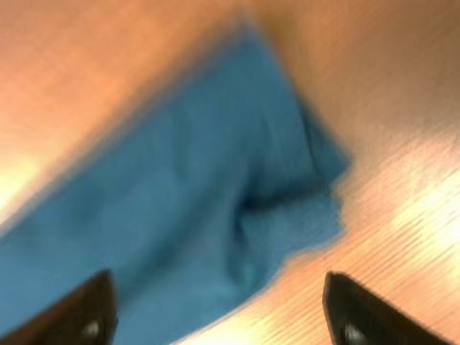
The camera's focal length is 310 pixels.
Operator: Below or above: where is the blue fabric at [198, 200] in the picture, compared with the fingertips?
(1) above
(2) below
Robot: 1
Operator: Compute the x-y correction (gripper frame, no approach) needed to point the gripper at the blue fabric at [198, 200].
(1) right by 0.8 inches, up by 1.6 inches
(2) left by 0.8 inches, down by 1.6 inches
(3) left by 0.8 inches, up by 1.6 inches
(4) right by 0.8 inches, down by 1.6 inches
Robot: 2
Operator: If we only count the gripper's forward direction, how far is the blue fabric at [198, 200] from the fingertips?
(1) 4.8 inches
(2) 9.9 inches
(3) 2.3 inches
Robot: 1
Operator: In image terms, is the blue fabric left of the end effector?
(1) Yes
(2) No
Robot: 1
